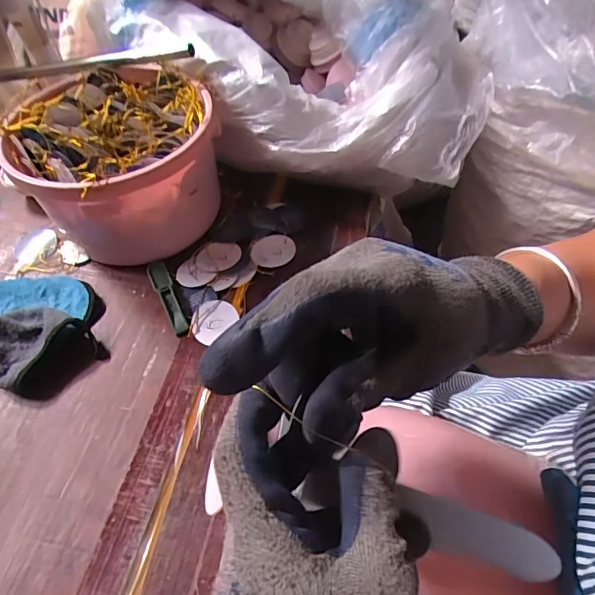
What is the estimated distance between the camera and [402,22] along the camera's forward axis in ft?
1.802

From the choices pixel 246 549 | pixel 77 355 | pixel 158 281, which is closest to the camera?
pixel 246 549

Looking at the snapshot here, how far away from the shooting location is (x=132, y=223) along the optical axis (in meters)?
0.465

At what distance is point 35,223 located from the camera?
0.579 meters

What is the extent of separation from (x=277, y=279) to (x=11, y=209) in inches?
14.67

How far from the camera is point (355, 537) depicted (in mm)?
178

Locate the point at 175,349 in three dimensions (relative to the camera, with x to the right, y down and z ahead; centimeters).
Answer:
(-12.6, 5.4, 46.7)

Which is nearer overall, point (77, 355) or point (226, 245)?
point (77, 355)

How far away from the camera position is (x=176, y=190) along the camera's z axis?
473 millimetres

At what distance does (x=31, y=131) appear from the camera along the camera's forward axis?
46.1 cm

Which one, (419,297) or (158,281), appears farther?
(158,281)

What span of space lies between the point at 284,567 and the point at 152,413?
0.979 feet

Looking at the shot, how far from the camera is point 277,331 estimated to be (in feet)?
0.549

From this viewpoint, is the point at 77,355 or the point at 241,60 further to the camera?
the point at 241,60

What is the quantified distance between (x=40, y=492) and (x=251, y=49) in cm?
49.9

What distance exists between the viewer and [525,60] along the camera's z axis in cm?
54.6

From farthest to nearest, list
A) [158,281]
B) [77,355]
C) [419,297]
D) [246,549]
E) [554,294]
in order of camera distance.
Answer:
[158,281], [77,355], [554,294], [419,297], [246,549]

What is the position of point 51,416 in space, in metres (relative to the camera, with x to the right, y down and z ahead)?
(-0.232, 0.113, 0.427)

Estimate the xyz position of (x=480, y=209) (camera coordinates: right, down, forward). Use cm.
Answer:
(26.4, -12.6, 65.1)

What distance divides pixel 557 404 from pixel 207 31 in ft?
1.818

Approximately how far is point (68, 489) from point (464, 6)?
2239 mm

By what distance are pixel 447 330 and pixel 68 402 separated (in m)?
0.377

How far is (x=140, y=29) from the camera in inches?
21.63
